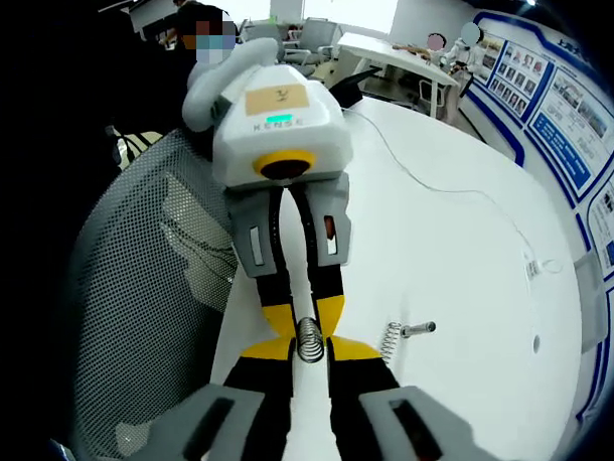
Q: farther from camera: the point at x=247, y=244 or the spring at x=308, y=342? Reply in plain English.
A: Between the point at x=247, y=244 and the spring at x=308, y=342, the greater distance from the camera belongs to the point at x=247, y=244.
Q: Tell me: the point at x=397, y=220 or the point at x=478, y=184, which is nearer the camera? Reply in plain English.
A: Between the point at x=397, y=220 and the point at x=478, y=184, the one more in the foreground is the point at x=397, y=220.
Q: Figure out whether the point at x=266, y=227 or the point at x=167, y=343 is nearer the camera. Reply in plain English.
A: Of the point at x=167, y=343 and the point at x=266, y=227, the one in front from the camera's view is the point at x=266, y=227.
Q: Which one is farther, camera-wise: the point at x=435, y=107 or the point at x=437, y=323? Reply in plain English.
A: For the point at x=435, y=107 versus the point at x=437, y=323, the deeper object is the point at x=435, y=107.
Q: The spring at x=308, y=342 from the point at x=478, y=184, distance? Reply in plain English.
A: The spring at x=308, y=342 and the point at x=478, y=184 are 54.4 centimeters apart.
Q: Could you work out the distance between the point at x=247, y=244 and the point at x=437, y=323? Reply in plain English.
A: As the crow flies, the point at x=247, y=244 to the point at x=437, y=323 is 26.3 centimeters.
